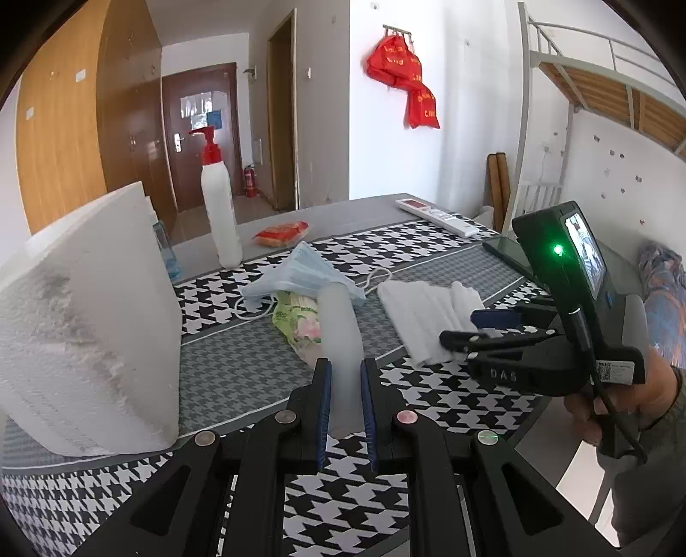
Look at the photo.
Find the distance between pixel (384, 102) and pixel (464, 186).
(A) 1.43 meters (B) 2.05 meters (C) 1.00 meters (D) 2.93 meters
C
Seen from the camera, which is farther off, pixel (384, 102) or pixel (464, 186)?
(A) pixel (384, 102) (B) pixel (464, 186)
B
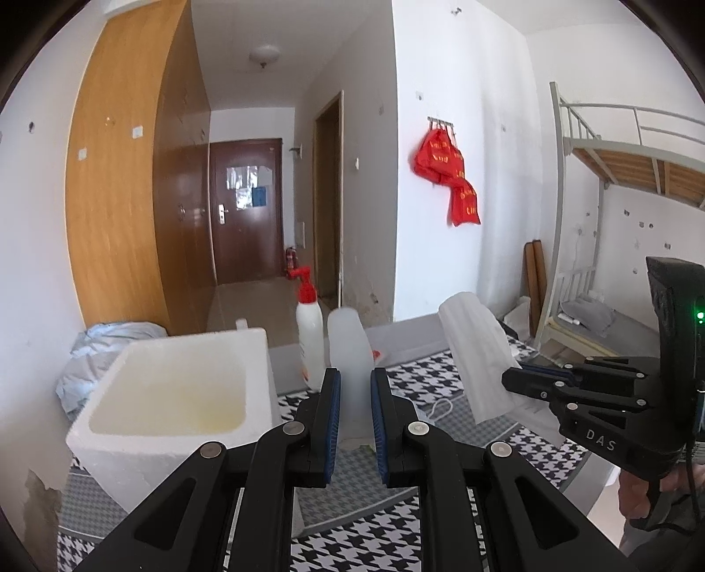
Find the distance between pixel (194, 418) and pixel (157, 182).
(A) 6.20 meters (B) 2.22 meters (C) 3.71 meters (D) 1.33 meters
D
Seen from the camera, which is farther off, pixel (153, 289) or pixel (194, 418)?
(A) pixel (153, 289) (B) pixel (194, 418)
A
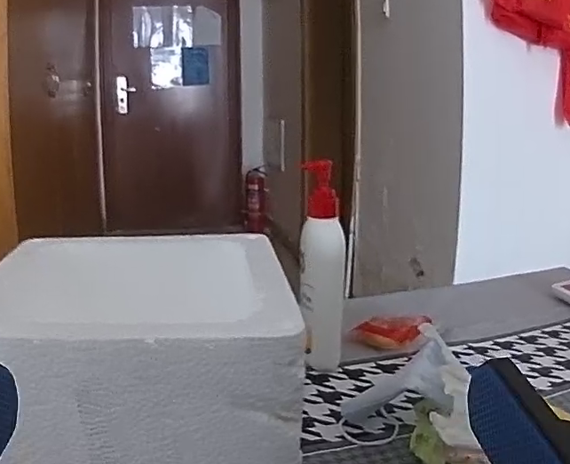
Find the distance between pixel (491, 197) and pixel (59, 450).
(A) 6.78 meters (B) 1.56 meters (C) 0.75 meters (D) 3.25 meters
B
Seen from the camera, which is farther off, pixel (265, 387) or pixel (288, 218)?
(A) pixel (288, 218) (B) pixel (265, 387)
A
